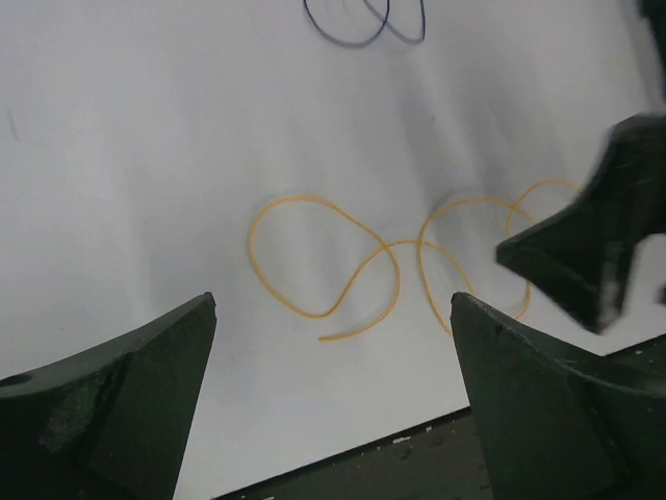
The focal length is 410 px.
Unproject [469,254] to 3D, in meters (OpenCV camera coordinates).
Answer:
(0.116, 0.001, 0.352)

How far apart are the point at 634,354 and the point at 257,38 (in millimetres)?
436

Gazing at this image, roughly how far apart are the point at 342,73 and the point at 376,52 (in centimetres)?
3.7

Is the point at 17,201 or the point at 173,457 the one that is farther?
the point at 17,201

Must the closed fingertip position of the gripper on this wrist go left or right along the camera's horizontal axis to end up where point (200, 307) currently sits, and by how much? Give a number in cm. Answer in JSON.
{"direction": "left", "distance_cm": 4.3}

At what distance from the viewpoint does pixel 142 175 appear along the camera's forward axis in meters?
0.311

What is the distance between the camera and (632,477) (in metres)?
0.063

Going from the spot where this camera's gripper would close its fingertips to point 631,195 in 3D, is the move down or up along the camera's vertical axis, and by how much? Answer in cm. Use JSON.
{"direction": "up", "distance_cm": 4.1}

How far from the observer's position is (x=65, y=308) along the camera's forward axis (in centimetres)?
29.3

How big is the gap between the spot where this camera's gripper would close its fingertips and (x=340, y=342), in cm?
18.4

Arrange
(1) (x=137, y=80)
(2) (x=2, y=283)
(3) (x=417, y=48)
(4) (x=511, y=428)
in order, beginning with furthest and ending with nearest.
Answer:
(3) (x=417, y=48), (1) (x=137, y=80), (2) (x=2, y=283), (4) (x=511, y=428)

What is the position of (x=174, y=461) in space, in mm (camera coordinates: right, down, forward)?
(-45, 58, 113)

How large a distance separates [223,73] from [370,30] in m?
0.135

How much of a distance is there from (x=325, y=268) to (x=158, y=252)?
0.128 metres

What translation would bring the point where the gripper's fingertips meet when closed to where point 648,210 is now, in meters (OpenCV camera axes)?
(0.127, -0.035, 0.012)

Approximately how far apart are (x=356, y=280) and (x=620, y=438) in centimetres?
27.2

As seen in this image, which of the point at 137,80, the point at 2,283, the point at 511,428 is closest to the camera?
the point at 511,428

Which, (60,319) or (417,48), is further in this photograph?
(417,48)

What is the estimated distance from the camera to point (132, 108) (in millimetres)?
315

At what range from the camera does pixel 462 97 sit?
36.6 centimetres

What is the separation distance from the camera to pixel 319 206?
333mm

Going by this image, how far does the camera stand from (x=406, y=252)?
0.342 metres

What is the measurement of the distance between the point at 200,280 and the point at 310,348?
0.329 feet

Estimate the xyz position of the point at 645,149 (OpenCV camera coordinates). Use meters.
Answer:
(0.117, -0.039, 0.153)

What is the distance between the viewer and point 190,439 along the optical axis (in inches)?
11.78

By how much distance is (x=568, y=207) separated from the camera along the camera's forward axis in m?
0.195

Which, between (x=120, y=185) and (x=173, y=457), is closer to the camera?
(x=173, y=457)
